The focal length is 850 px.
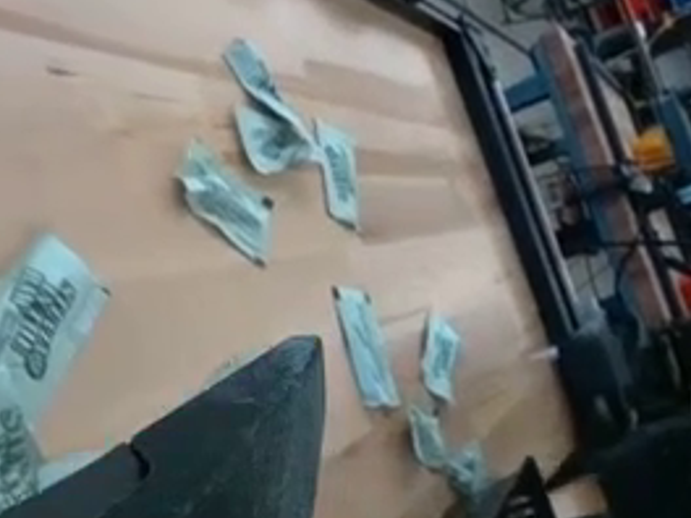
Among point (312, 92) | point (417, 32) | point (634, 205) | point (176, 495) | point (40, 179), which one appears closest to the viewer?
point (176, 495)

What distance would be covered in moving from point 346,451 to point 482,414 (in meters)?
0.185

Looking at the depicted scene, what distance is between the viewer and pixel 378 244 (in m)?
0.499

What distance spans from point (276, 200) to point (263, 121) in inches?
1.60

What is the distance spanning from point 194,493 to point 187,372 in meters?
0.247

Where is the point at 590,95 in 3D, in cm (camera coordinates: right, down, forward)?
(52.6, -35.0, 176.3)

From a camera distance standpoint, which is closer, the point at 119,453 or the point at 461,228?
the point at 119,453

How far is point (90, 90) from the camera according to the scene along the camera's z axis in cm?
32.1

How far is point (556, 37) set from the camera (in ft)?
5.768

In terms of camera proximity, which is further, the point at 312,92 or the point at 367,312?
the point at 312,92

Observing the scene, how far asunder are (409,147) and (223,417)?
0.536 m

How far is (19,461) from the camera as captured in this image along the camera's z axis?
0.767ft

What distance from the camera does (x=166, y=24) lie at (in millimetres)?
381

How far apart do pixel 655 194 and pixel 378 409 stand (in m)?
1.540

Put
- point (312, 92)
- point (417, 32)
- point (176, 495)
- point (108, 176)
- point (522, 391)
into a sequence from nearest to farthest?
point (176, 495), point (108, 176), point (312, 92), point (522, 391), point (417, 32)

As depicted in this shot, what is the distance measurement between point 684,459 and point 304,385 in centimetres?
41.0

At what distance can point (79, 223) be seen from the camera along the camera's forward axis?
0.291 m

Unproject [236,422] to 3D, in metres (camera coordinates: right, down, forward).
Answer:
(-0.010, 0.016, 0.084)

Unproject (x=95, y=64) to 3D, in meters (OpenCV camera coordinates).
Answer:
(-0.092, -0.073, 0.328)

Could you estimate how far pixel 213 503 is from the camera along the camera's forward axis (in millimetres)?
74

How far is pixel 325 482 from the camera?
362 millimetres

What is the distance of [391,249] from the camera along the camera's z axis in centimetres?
51.2
